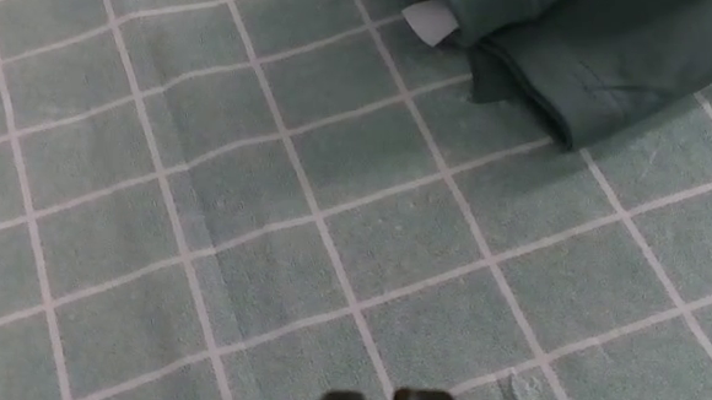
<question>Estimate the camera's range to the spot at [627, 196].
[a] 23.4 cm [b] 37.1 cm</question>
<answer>b</answer>
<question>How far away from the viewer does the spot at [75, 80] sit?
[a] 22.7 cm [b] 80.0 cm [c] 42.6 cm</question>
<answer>c</answer>
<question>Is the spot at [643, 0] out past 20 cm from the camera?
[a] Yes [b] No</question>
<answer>a</answer>
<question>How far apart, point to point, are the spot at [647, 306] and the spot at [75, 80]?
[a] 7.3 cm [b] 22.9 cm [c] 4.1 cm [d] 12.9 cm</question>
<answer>b</answer>
